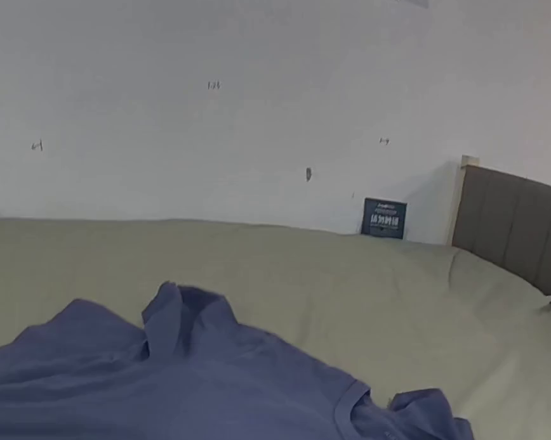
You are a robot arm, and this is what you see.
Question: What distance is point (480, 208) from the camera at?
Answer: 114.0 centimeters

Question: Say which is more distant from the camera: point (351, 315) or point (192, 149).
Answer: point (192, 149)

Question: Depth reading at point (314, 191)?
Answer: 129.6 centimeters

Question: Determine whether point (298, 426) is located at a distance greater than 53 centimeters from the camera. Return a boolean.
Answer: false

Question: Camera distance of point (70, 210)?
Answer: 117.1 centimeters

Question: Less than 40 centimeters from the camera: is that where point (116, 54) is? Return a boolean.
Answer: false

